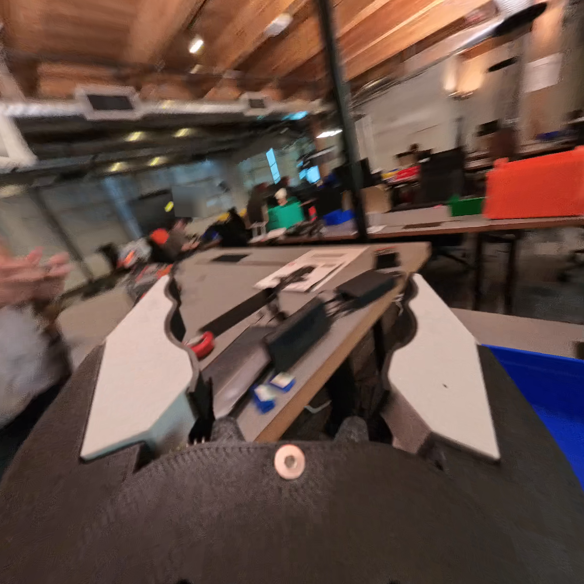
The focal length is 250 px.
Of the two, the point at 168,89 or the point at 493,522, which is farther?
the point at 168,89

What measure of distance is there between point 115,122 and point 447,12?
6.135 m

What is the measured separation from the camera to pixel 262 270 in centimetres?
81.4

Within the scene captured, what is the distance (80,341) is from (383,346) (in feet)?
3.539

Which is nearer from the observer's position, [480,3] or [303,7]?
[303,7]

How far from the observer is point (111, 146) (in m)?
4.473

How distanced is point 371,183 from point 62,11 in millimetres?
3670

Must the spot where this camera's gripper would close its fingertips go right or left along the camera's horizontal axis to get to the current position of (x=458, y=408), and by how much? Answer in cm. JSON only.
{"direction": "right", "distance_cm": 4.2}

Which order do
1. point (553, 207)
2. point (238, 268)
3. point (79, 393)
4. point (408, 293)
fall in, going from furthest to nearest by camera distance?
point (553, 207) > point (238, 268) > point (408, 293) > point (79, 393)

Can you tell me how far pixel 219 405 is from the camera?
30.2cm

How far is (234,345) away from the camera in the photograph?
419 mm

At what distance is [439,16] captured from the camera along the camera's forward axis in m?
4.557

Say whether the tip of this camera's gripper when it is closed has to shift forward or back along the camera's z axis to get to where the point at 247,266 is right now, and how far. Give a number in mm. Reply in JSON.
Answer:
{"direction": "forward", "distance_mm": 764}

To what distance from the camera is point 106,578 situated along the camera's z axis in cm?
3.6

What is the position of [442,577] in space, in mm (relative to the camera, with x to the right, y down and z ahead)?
(22, 43, 37)

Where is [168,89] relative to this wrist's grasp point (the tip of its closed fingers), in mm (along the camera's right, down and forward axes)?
(-2175, -3544, 4157)

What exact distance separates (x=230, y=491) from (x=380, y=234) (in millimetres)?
1984

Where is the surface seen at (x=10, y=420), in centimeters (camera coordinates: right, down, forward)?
(-67.7, 30.9, 59.0)

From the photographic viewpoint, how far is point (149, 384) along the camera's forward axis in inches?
2.70

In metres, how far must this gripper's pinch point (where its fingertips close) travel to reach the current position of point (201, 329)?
0.449

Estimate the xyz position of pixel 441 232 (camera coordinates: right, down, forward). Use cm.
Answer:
(97.2, -38.8, 158.9)

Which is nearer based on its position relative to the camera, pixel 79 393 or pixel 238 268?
pixel 79 393

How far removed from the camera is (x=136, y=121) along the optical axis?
3889 mm

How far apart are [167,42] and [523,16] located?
360.3 centimetres

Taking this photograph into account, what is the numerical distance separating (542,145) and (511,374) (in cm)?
428.8

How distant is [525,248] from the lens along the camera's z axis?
247.2 centimetres

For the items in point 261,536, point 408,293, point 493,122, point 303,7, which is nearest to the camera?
point 261,536
